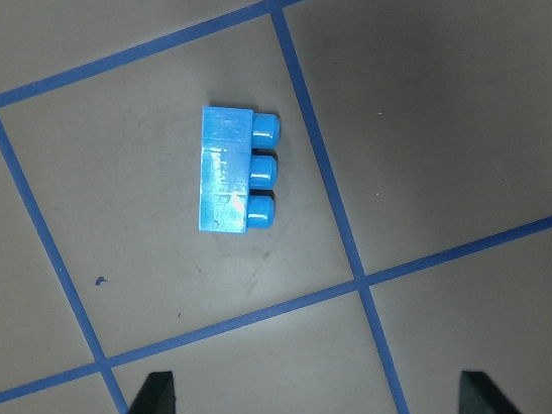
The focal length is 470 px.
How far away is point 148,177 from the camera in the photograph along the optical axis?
38.8 cm

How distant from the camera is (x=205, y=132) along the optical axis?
0.35 metres

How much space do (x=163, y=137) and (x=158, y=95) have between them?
33 mm

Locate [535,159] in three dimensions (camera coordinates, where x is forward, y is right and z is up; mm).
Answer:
(384, 215, 40)

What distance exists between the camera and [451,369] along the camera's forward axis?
1.378 ft

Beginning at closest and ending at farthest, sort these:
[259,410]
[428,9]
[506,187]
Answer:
[428,9]
[506,187]
[259,410]

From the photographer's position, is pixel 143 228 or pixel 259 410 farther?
pixel 259 410

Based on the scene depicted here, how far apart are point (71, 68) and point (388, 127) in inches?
10.08

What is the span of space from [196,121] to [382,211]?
17.1cm

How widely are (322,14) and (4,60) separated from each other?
251 millimetres

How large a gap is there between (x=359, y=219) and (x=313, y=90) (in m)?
0.11

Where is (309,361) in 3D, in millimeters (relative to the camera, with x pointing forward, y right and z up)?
(419, 30, -139)

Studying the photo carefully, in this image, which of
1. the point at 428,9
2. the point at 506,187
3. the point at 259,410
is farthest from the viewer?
the point at 259,410

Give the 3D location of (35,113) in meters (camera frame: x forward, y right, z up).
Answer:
(0.378, -0.192, 0.075)

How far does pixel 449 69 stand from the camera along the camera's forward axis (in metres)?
0.37

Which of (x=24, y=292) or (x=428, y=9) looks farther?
(x=24, y=292)

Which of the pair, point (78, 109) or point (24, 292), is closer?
point (78, 109)

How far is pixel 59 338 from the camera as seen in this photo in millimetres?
414

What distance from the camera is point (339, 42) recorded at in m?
0.37

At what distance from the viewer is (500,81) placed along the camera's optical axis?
373 mm

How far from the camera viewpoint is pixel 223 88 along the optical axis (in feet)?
1.23

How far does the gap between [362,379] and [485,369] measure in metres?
0.11

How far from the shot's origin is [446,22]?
365 mm
